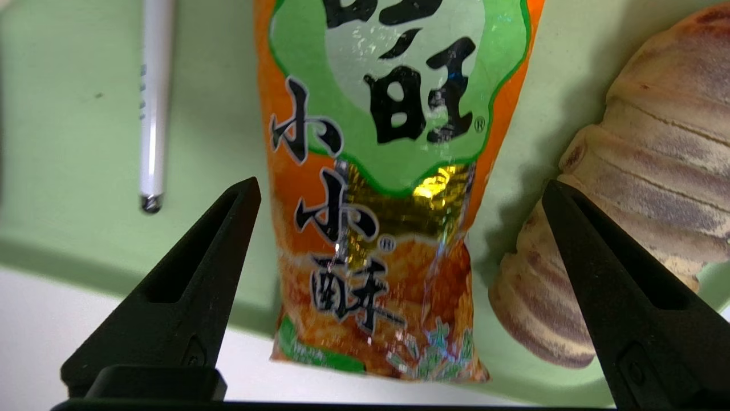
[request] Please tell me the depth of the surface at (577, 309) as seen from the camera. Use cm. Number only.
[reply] 13.6
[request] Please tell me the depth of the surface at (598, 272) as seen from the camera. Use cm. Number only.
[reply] 8.6
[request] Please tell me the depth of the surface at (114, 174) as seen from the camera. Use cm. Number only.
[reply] 15.3
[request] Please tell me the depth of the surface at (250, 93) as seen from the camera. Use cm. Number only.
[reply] 14.0
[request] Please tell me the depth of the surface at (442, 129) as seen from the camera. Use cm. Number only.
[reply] 9.5
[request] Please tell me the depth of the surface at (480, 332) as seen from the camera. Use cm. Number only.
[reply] 19.2
